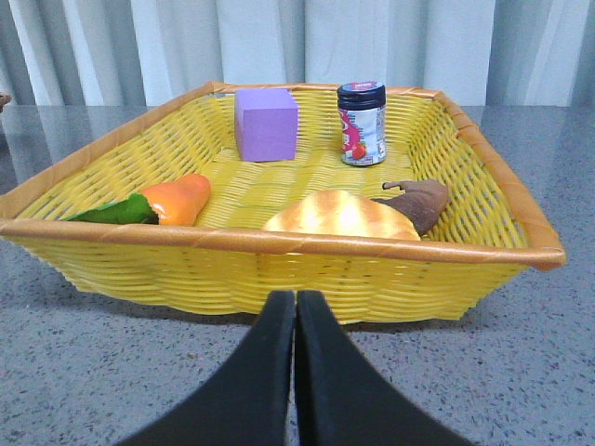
Q1. Along the viewing direction, how far away is the bread roll at [339, 215]? Answer in millimetres. A rough figure will do. Digits only.
A1. 276

Q2. Along the viewing direction, how far away is the surface at [280, 45]? Answer in millimetres. A rough figure will do. Digits only.
A2. 697

Q3. Along the viewing direction, how far away is the surface at [312, 354]? Answer in millimetres. A rough figure will do. Digits only.
A3. 81

Q4. Along the viewing direction, how far away is the surface at [246, 168]? Answer in millimetres. A rough figure will do. Digits only.
A4. 473

Q5. Along the viewing direction, how far away is the surface at [337, 240]? Answer in millimetres. A rough figure will do. Digits only.
A5. 212

